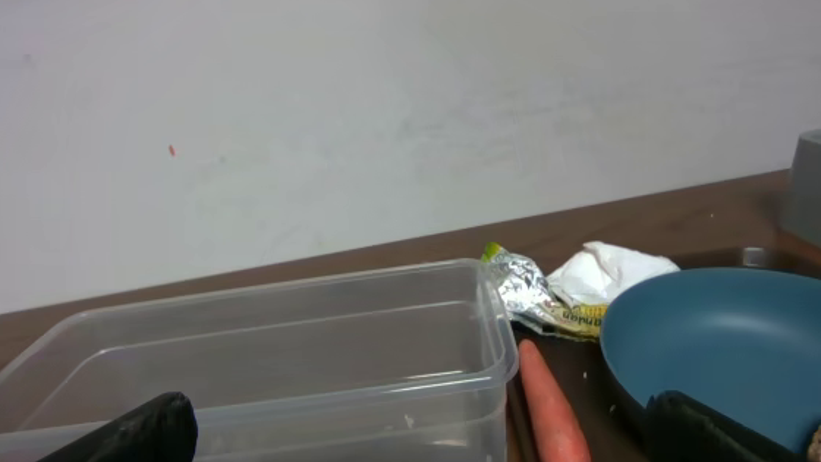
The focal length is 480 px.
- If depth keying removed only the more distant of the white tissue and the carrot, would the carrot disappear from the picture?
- no
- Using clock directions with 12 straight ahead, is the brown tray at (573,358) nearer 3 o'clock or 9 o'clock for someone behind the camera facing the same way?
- 3 o'clock
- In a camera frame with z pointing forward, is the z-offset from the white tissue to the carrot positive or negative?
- negative
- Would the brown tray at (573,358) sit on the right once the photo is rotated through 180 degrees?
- no
